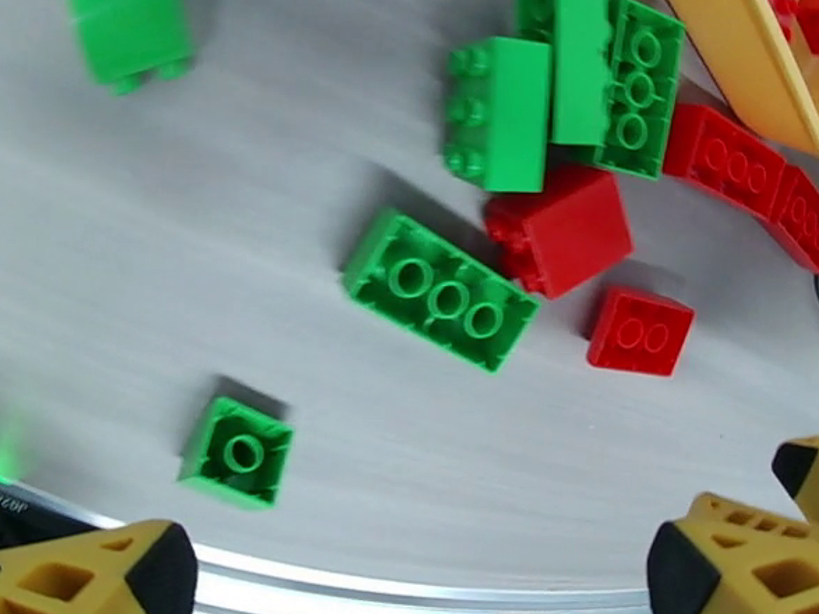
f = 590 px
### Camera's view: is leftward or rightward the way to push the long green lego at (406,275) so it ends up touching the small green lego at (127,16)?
leftward

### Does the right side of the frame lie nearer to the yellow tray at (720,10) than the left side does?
yes

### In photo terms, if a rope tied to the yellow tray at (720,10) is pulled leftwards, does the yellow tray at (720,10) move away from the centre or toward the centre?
toward the centre

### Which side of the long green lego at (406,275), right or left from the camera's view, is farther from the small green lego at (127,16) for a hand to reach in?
right

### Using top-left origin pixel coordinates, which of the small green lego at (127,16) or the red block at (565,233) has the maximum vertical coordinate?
the red block

